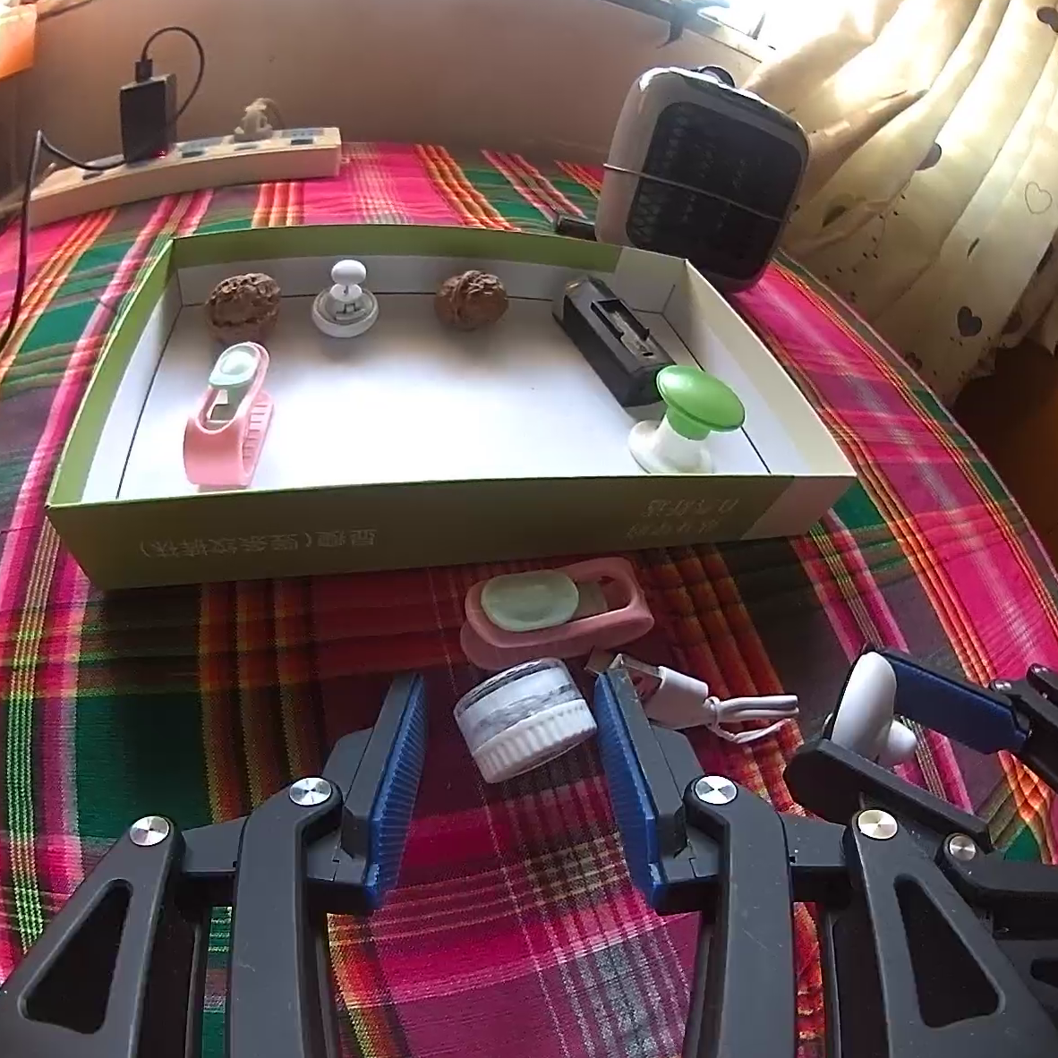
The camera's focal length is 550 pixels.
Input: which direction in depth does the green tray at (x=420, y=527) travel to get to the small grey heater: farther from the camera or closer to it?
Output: Farther.
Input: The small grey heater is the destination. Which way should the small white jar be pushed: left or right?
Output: Right.
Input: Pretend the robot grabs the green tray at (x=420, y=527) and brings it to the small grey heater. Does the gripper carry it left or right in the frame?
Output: Right.
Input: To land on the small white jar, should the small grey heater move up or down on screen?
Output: Down.
